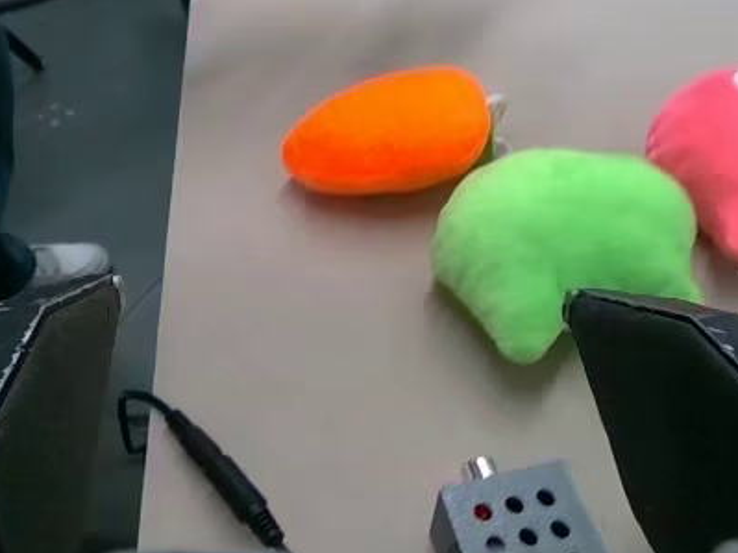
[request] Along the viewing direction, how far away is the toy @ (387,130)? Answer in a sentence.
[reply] The distance between the lens and the toy @ (387,130) is 31.5 centimeters.
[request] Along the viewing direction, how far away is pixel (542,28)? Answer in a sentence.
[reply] The distance between the lens and pixel (542,28) is 43.9 centimeters.
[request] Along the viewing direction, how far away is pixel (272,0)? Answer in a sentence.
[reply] The distance between the lens and pixel (272,0) is 45.2 centimeters.
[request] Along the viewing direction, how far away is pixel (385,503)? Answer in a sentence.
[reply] The distance between the lens and pixel (385,503) is 24.5 centimeters.
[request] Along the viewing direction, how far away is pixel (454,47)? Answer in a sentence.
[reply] The distance between the lens and pixel (454,47) is 42.3 centimeters.
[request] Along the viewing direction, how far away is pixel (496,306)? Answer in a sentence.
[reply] The distance between the lens and pixel (496,306) is 26.6 centimeters.
